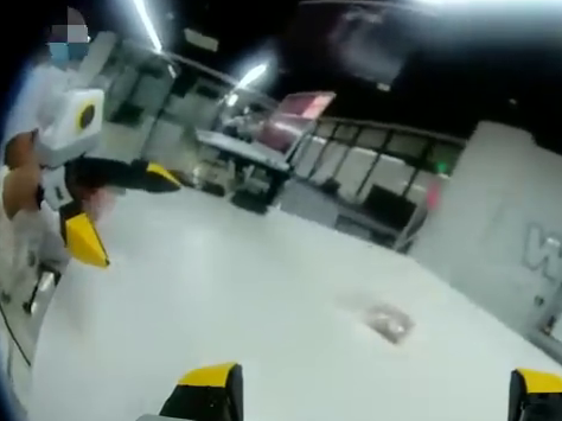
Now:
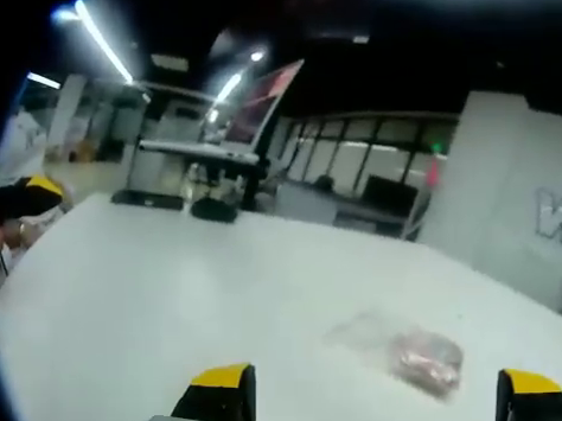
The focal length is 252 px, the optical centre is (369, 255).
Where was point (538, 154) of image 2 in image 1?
[535, 190]
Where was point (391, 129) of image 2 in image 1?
[401, 143]
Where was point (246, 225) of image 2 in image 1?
[268, 221]
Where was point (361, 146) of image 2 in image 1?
[370, 154]
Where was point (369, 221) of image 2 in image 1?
[365, 228]
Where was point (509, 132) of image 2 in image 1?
[511, 164]
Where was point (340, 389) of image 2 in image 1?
[337, 322]
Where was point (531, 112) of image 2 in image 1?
[534, 148]
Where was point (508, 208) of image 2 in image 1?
[497, 235]
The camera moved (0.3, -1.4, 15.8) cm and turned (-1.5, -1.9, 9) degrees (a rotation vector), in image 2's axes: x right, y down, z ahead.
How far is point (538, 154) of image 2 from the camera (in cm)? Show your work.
In image 1: (535, 190)
Lens distortion: too large to triangulate
Depth: about 209.1 cm
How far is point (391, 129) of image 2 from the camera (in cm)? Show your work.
In image 1: (401, 143)
Lens distortion: too large to triangulate
Depth: about 377.4 cm
